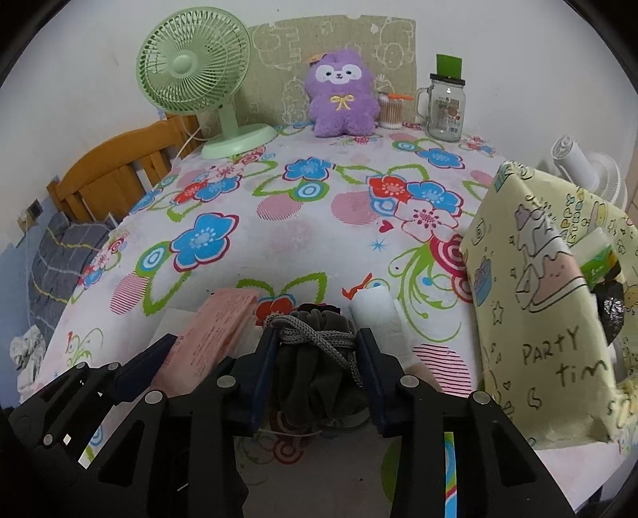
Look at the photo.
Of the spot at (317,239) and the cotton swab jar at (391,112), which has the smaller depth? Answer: spot at (317,239)
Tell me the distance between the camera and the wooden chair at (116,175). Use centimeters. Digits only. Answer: 59
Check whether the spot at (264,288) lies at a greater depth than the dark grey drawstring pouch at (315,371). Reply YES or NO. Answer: YES
